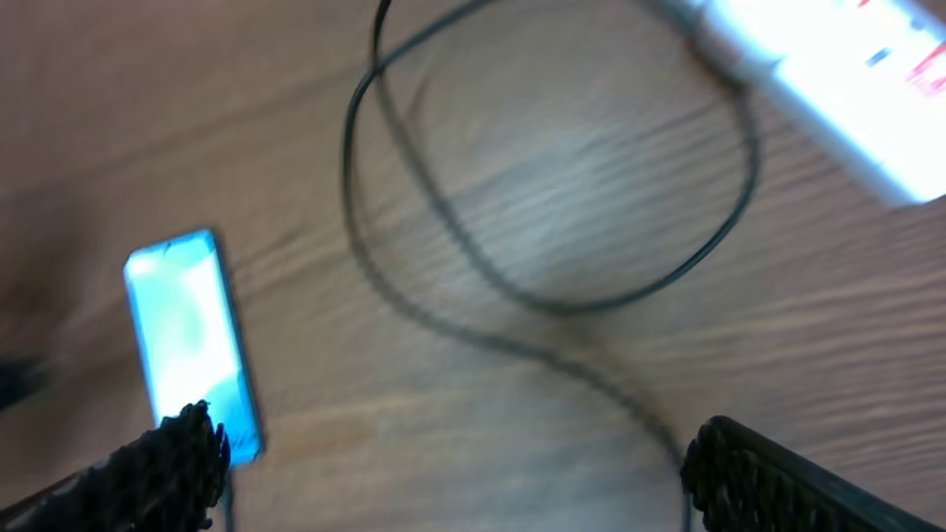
The phone near (179, 296): still ahead of the fingertips after they advance 9.1 cm in the direction they face?
A) Yes
B) No
A
Where does the phone near (179, 296) sit laterally compared with the fingertips?
A) 20.0 cm right
B) 20.0 cm left
B
